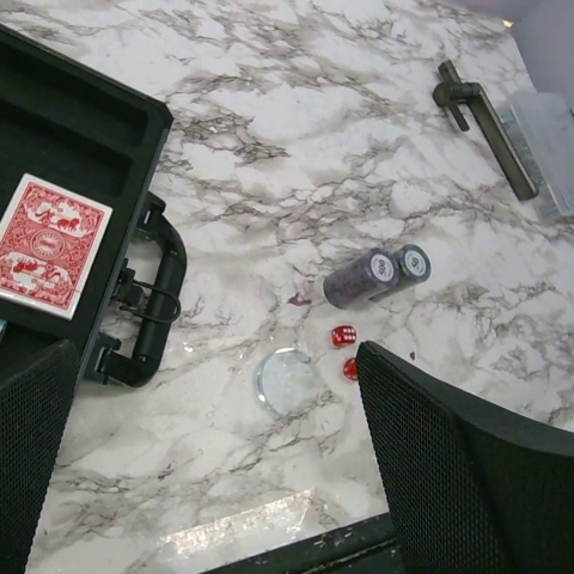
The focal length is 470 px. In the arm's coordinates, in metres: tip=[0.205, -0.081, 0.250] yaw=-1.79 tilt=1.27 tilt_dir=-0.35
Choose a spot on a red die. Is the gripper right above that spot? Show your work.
Red die: at (343, 335)
Where the gripper would land: (100, 423)
Error right in the image ≈ 0.219 m
Error up in the image ≈ 0.092 m
Image right, in the arm's axes = (cos(yaw), sin(yaw)) = (cos(-1.79), sin(-1.79)) = (-0.217, -0.976)
Image up, in the arm's axes = (-sin(yaw), cos(yaw)) = (0.976, -0.217)
Move = error right * image right + error up * image up = 0.219 * (-0.217, -0.976) + 0.092 * (0.976, -0.217) = (0.042, -0.234) m
Goal = tip + move = (0.205, -0.081) + (0.042, -0.234) = (0.247, -0.315) m
Length of the move = sqrt(0.042^2 + (-0.234)^2) = 0.238 m
Lined up (within 0.02 m)? 0.238 >= 0.02, so no
